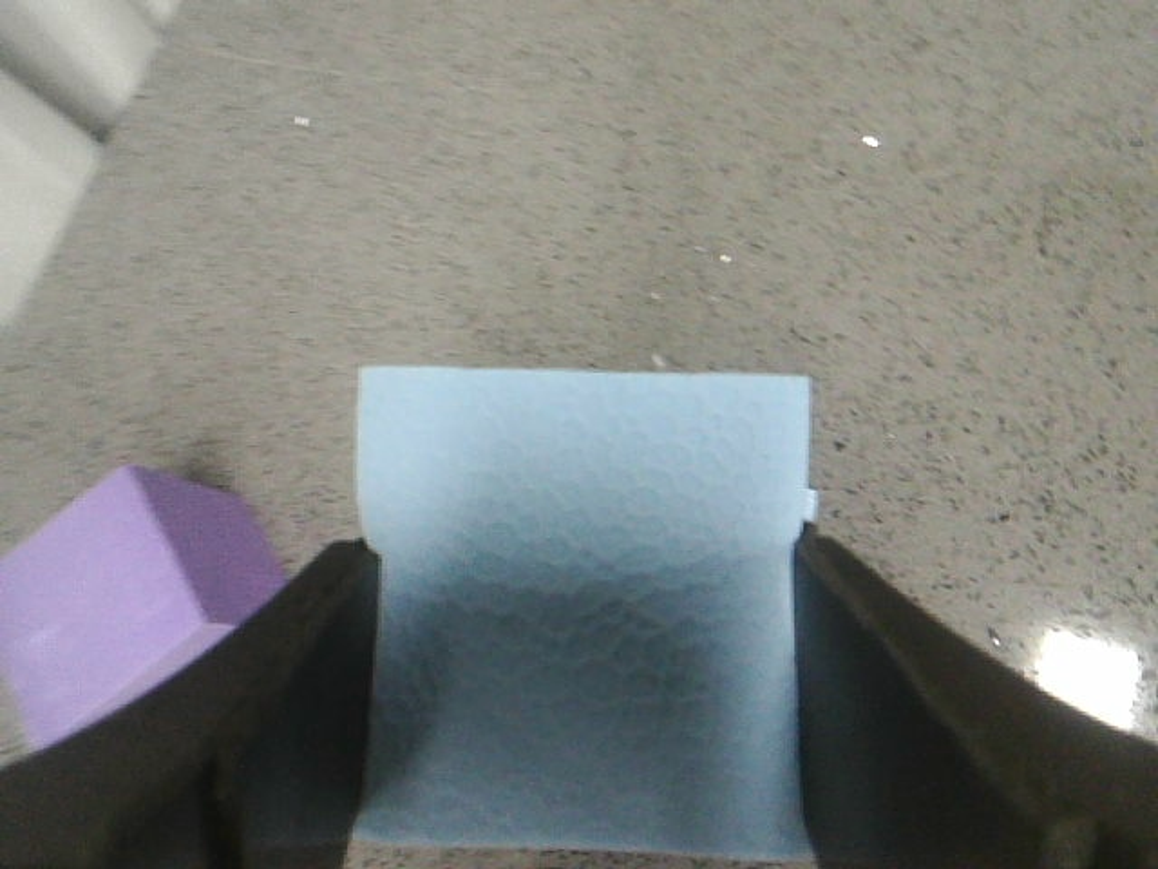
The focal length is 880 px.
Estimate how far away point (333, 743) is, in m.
0.10
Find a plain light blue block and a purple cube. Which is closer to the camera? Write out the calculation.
Plain light blue block: pixel (585, 533), depth ≈ 11.1 cm
Purple cube: pixel (154, 562), depth ≈ 25.6 cm
Depths: 11.1 < 25.6
Closer: plain light blue block
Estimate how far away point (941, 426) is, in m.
0.28
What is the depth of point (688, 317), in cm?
30.6
